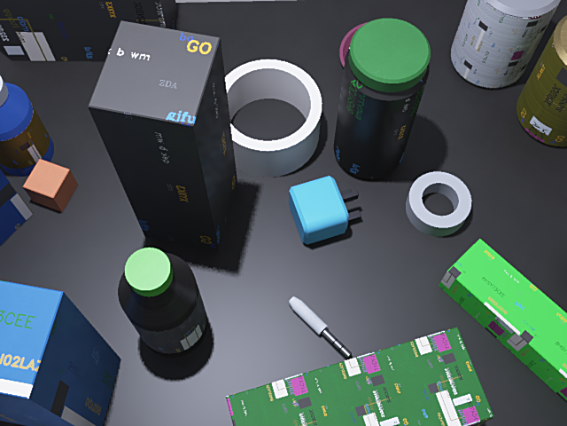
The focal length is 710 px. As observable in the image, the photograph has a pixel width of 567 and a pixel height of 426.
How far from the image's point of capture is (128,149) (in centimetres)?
47.9

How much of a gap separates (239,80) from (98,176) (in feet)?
0.508

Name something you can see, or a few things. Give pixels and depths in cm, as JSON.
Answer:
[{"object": "box", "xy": [169, 131], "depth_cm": 44.5}]

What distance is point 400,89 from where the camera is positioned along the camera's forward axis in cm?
52.2

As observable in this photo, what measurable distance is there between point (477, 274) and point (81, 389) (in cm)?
31.3

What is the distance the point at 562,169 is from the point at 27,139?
476mm

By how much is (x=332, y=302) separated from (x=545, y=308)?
0.169 m

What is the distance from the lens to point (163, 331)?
50.9 centimetres

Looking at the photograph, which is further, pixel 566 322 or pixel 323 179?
pixel 323 179

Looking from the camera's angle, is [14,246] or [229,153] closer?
[229,153]

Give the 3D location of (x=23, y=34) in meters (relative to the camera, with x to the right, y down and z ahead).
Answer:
(-0.243, -0.167, 0.666)

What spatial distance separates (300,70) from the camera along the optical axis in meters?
0.641

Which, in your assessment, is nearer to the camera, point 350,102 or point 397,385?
point 397,385

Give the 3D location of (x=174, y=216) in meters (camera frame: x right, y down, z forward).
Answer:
(-0.086, 0.002, 0.567)

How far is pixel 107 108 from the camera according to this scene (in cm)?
43.7

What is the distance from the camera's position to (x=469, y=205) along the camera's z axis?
0.617 metres

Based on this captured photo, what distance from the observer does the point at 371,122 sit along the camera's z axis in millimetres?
559

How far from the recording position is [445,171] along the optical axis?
65.3 centimetres
